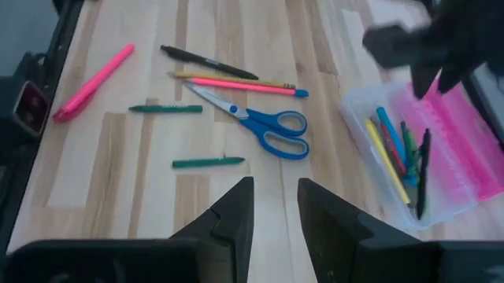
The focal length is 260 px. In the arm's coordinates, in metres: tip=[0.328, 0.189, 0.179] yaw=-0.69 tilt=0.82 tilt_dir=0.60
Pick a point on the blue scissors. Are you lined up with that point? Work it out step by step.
Blue scissors: pixel (260, 122)
Where the gripper would land if lowered straight down: (210, 229)
Offset right in the picture ≈ 0.058 m
Offset up in the picture ≈ 0.142 m
Picture right, in the arm's axes = (cos(yaw), sin(yaw)) = (cos(-0.69), sin(-0.69)) = (0.771, -0.637)
Picture up, in the arm's axes = (-sin(yaw), cos(yaw)) = (0.637, 0.771)
Move = offset right · picture right + offset up · picture up = 0.058 · (0.771, -0.637) + 0.142 · (0.637, 0.771) = (0.135, 0.073) m
Goal = tip + move = (0.328, 0.189) + (0.135, 0.073) = (0.463, 0.262) m
Length of the move = √(0.135² + 0.073²) = 0.153 m
Lined up (within 0.02 m)? 0.153 ≥ 0.02, so no
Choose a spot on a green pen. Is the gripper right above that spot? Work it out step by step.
Green pen: pixel (193, 163)
Where the gripper would land if lowered straight down: (210, 229)
Offset right in the picture ≈ -0.026 m
Offset up in the picture ≈ 0.074 m
Picture right, in the arm's axes = (cos(yaw), sin(yaw)) = (cos(-0.69), sin(-0.69)) = (0.771, -0.637)
Picture up, in the arm's axes = (-sin(yaw), cos(yaw)) = (0.637, 0.771)
Move = offset right · picture right + offset up · picture up = -0.026 · (0.771, -0.637) + 0.074 · (0.637, 0.771) = (0.027, 0.074) m
Goal = tip + move = (0.328, 0.189) + (0.027, 0.074) = (0.355, 0.263) m
Length of the move = √(0.027² + 0.074²) = 0.079 m
Lined up (within 0.02 m)? 0.079 ≥ 0.02, so no
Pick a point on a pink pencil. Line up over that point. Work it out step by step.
Pink pencil: pixel (75, 104)
Where the gripper would land if lowered straight down: (210, 229)
Offset right in the picture ≈ -0.163 m
Offset up in the picture ≈ 0.129 m
Picture right, in the arm's axes = (cos(yaw), sin(yaw)) = (cos(-0.69), sin(-0.69)) = (0.771, -0.637)
Picture up, in the arm's axes = (-sin(yaw), cos(yaw)) = (0.637, 0.771)
Move = offset right · picture right + offset up · picture up = -0.163 · (0.771, -0.637) + 0.129 · (0.637, 0.771) = (-0.043, 0.203) m
Goal = tip + move = (0.328, 0.189) + (-0.043, 0.203) = (0.285, 0.392) m
Length of the move = √((-0.043)² + 0.203²) = 0.208 m
Lined up before the move (within 0.02 m)? 0.208 ≥ 0.02, so no
